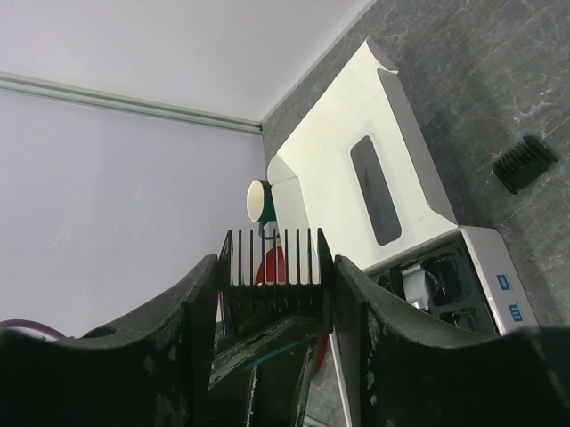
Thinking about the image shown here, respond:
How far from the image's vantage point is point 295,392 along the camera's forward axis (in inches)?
6.09

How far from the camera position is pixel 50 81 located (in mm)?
784

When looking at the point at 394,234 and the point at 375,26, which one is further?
the point at 375,26

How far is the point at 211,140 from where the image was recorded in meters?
0.959

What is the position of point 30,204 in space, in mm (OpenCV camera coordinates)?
(-534, -21, 728)

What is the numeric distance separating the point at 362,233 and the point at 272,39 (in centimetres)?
45.1

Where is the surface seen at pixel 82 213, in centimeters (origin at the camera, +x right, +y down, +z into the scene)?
(-44.7, -0.1, 76.9)

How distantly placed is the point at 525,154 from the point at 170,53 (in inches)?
26.30

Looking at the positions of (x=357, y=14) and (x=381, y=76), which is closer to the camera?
(x=381, y=76)

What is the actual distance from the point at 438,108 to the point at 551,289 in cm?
25.3

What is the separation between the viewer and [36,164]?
752mm

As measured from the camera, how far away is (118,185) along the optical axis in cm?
81.9

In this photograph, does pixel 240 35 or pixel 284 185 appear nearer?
pixel 284 185

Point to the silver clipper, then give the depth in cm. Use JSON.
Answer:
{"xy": [419, 283], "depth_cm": 42.1}

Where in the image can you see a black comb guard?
(274, 276)

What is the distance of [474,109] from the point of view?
412 mm

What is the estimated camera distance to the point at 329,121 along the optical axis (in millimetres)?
530

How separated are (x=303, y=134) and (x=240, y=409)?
47.7 centimetres

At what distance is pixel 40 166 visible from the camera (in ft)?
2.473
